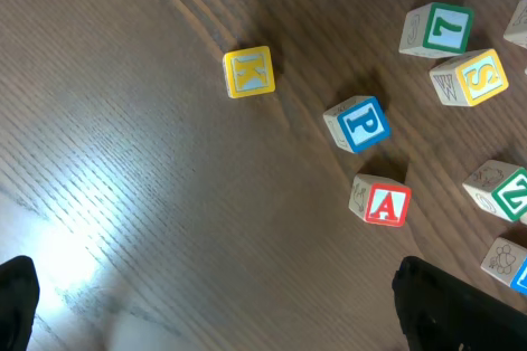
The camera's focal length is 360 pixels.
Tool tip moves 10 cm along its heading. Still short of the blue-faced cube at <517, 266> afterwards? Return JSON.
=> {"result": true}
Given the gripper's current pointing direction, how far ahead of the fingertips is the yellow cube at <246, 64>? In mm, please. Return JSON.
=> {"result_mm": 169}
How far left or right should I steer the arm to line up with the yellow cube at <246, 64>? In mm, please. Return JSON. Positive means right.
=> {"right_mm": 22}
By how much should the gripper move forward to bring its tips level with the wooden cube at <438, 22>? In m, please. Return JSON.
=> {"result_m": 0.179}
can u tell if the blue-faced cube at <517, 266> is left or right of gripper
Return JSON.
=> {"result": "right"}
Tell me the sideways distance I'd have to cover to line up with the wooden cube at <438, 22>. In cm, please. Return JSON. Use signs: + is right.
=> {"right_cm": 14.8}
